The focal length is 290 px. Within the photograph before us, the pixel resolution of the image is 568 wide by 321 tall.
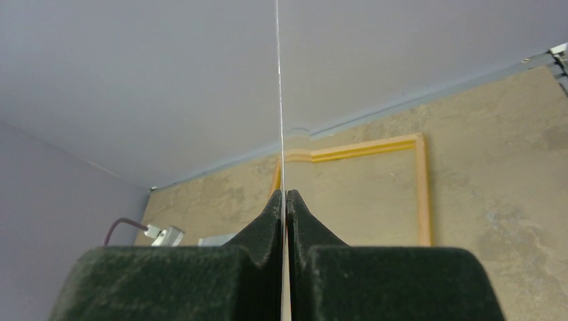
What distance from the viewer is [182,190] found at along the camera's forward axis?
36.04 inches

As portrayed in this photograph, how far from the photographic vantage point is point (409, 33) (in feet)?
1.638

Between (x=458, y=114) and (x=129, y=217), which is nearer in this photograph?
(x=458, y=114)

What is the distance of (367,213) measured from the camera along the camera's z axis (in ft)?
1.786

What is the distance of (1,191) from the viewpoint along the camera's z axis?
0.721 m

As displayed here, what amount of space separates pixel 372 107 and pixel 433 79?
130mm

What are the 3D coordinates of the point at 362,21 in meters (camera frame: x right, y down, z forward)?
(0.123, -0.243, 0.487)

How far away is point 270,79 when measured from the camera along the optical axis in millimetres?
605

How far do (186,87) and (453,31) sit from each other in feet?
1.737

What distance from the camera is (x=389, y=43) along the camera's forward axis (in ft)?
1.698

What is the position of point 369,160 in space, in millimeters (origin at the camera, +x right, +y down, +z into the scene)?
(164, -11, 598)

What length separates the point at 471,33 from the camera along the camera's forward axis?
493 millimetres

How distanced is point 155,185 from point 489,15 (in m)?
1.019

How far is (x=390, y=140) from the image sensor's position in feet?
1.924

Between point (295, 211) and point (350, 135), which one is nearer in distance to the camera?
point (295, 211)

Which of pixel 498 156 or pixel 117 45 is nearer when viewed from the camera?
pixel 498 156

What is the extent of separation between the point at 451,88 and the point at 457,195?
232mm
